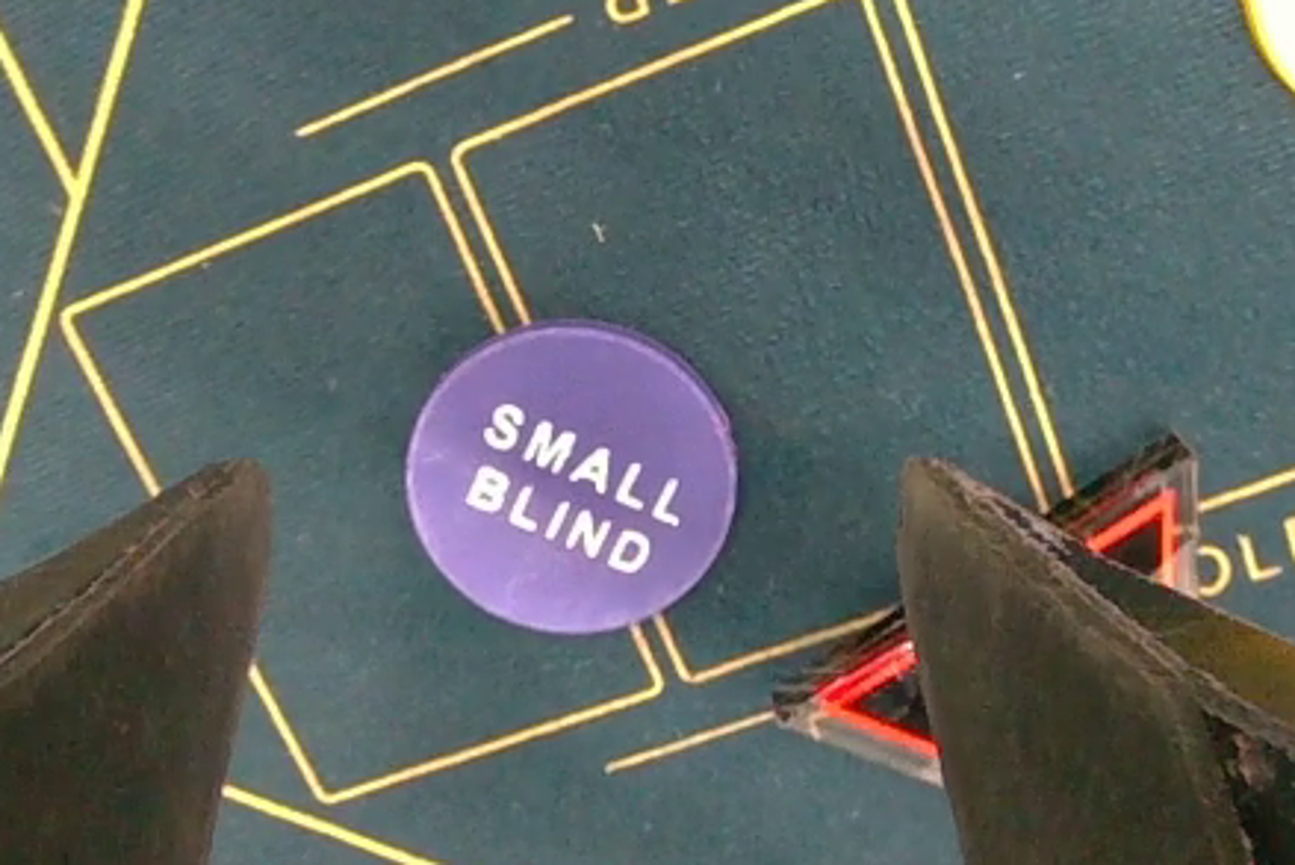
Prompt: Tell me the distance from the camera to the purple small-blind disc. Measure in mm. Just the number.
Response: 183

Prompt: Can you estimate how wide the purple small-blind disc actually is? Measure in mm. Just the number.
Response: 47

